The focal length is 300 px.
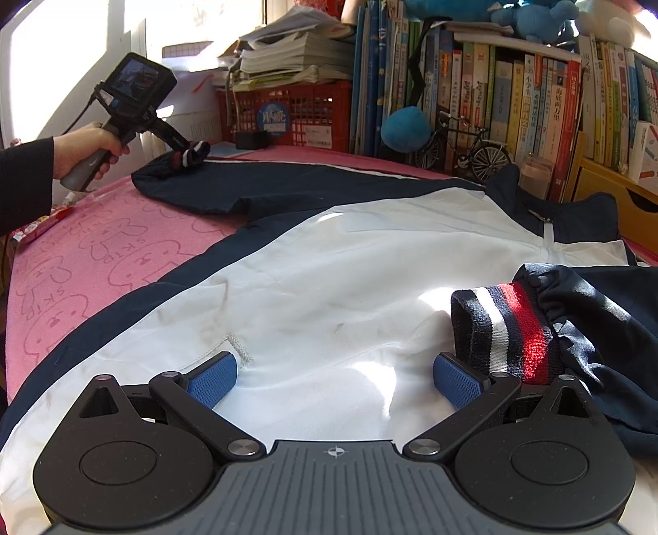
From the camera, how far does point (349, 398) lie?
12.7cm

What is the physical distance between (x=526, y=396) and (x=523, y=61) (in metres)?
0.484

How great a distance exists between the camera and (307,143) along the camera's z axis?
0.541 meters

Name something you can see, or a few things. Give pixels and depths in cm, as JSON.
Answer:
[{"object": "pink mat", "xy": [94, 263], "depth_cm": 24.2}, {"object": "model bicycle", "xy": [469, 144], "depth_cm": 41.4}, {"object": "red crate", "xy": [296, 111], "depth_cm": 52.0}, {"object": "blue plush ball", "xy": [405, 127], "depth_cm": 40.5}]

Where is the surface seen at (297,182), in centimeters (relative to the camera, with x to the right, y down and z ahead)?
(-4.7, -12.4, 36.4)

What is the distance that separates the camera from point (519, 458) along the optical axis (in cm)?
4.7

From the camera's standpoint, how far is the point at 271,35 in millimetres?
435

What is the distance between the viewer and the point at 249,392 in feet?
0.431

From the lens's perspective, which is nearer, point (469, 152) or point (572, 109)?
point (572, 109)

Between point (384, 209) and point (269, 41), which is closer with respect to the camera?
point (384, 209)

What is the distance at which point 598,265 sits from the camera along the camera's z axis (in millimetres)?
216

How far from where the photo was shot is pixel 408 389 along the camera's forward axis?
0.131m

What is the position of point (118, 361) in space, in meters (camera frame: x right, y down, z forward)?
(-0.120, 0.043, 0.136)

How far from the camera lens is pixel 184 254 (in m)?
0.247

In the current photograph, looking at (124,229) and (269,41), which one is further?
(269,41)

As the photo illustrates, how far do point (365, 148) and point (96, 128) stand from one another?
417mm

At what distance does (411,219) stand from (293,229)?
0.110 m

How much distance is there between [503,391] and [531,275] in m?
0.098
